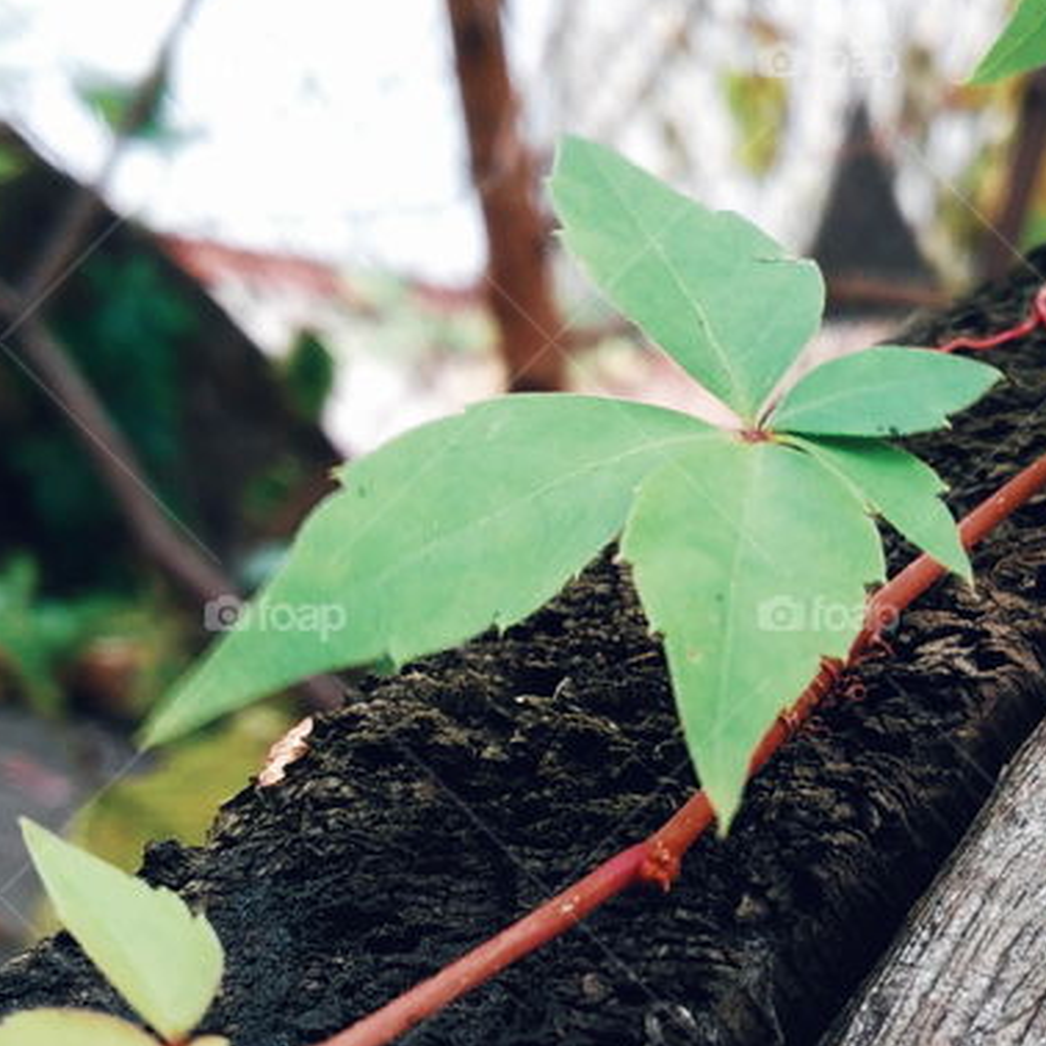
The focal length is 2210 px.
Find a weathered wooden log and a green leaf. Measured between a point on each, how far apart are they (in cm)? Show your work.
Weathered wooden log: at (574, 1041), depth ≈ 28.6 cm
Green leaf: at (438, 543), depth ≈ 27.4 cm
Offset in the image plane ≈ 6.5 cm
Depth offset = 28.6 - 27.4 = 1.2 cm
Distance = √(offset in the image plane² + depth offset²) = √(6.5² + 1.2²) = 6.6 cm
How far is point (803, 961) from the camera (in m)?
0.30
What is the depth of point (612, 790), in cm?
31.3
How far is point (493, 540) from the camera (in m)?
0.28
